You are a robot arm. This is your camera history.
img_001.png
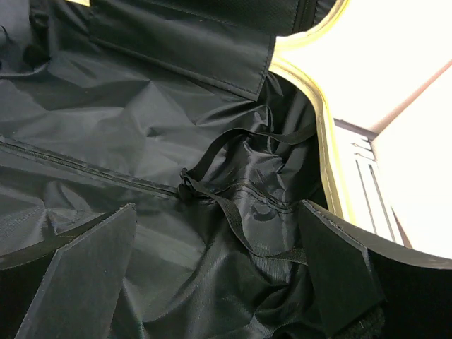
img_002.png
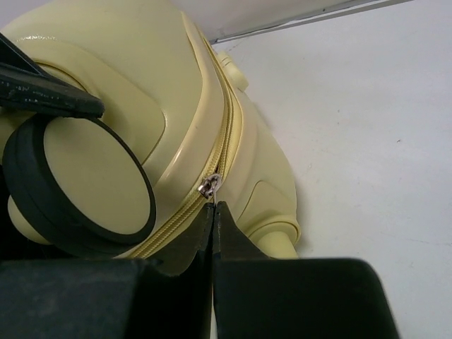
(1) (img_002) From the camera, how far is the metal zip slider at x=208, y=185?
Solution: Somewhere near 0.146 m.
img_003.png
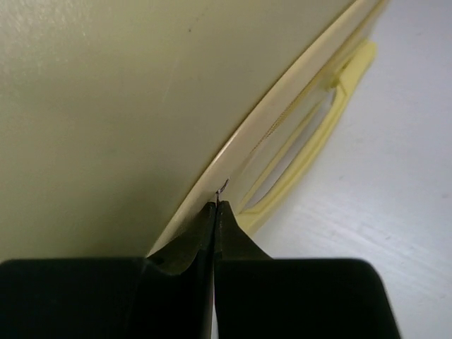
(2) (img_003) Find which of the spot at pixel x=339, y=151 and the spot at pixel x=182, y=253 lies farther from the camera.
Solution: Farther: the spot at pixel x=339, y=151
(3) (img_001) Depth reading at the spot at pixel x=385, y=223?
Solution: It's about 0.404 m away.
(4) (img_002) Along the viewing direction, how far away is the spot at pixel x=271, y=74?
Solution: The depth is 0.422 m.
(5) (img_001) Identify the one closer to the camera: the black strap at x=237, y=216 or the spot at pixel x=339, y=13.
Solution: The closer one is the black strap at x=237, y=216.
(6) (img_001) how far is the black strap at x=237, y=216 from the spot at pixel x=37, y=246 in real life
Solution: 0.167 m or so.
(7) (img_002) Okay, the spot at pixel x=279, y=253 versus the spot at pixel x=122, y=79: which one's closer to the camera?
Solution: the spot at pixel x=122, y=79
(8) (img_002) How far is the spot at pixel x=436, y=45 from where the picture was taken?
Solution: It's about 0.244 m away.
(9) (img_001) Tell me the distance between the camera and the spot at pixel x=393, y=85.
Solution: Around 0.497 m.
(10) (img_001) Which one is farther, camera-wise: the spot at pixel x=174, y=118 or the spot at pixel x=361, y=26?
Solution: The spot at pixel x=361, y=26.
